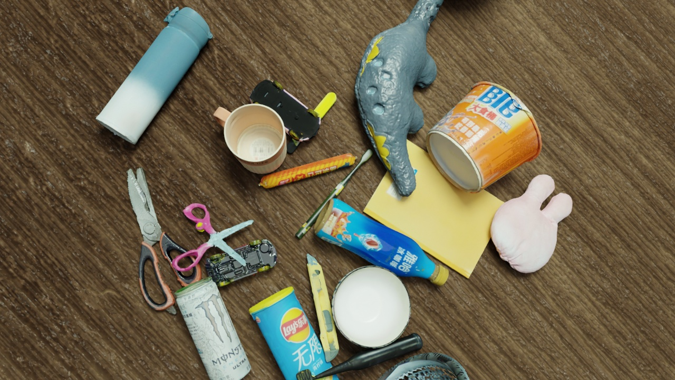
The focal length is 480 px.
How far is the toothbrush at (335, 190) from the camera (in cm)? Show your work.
Edge pixels: (371, 150), (297, 238)
Real size parallel to the image plane ≈ 18.4 cm
Apparent size = √((371 - 297)² + (238 - 150)²) = 115 px
Distance from the camera = focal length · real size / apparent size = 480 · 18.4 / 115 = 76.8 cm
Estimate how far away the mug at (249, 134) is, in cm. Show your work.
Edge pixels: (216, 109), (280, 165)
Real size parallel to the image plane ≈ 12.5 cm
Apparent size = √((280 - 216)² + (165 - 109)²) = 85 px
Distance from the camera = focal length · real size / apparent size = 480 · 12.5 / 85 = 70.6 cm
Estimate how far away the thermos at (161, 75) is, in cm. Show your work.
Edge pixels: (198, 13), (113, 132)
Real size parallel to the image plane ≈ 22.1 cm
Apparent size = √((198 - 113)² + (132 - 13)²) = 146 px
Distance from the camera = focal length · real size / apparent size = 480 · 22.1 / 146 = 72.7 cm
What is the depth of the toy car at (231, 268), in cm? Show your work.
Edge pixels: (207, 274), (275, 250)
Real size parallel to the image plane ≈ 10.9 cm
Apparent size = √((275 - 207)² + (274 - 250)²) = 72 px
Distance from the camera = focal length · real size / apparent size = 480 · 10.9 / 72 = 72.7 cm
